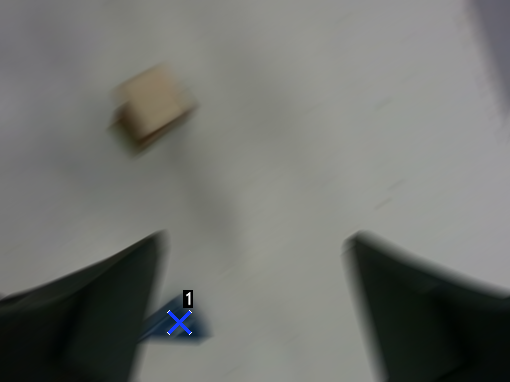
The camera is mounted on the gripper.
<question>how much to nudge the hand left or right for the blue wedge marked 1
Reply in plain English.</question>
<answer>Looks like 0.066 metres left.</answer>
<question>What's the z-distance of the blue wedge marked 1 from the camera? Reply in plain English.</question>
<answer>Maybe 0.258 metres.</answer>
